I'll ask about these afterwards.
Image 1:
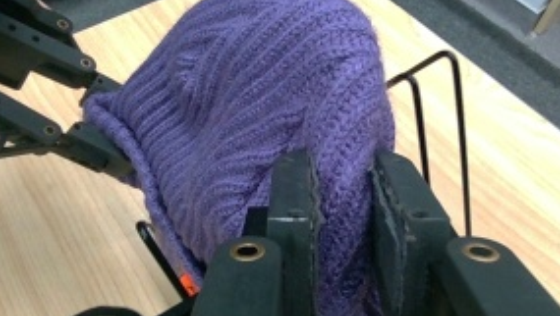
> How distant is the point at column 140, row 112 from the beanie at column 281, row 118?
Approximately 9.6 centimeters
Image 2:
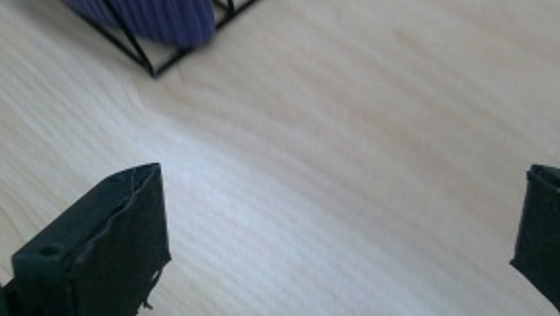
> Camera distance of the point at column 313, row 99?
Approximately 23.2 centimeters
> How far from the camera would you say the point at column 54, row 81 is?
Approximately 24.6 centimeters
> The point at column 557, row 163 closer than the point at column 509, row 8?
Yes
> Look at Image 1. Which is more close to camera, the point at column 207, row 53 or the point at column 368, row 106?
The point at column 368, row 106
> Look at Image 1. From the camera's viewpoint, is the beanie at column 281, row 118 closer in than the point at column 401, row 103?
Yes
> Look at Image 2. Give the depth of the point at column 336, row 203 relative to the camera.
Approximately 20.2 centimeters
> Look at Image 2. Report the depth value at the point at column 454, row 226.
Approximately 19.4 centimeters
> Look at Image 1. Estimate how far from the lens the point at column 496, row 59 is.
Approximately 123.8 centimeters
